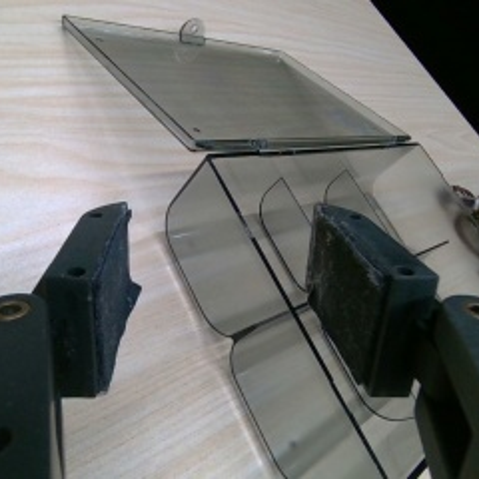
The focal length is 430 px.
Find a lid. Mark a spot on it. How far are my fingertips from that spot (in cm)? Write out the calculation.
Where the fingertips would meet: at (230, 247), depth ≈ 11.2 cm
Lid: at (234, 96), depth ≈ 27.2 cm
Forward = object depth - fingertip depth = 27.2 - 11.2 = 16.0 cm
Right of the fingertips ≈ 1.7 cm
Down from the fingertips ≈ -9.2 cm
Distance = √(forward² + right² + down²) = √(16.0² + 1.7² + (-9.2)²) = 18.5 cm
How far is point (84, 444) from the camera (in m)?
0.131
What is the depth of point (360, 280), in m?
0.087
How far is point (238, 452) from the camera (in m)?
0.155
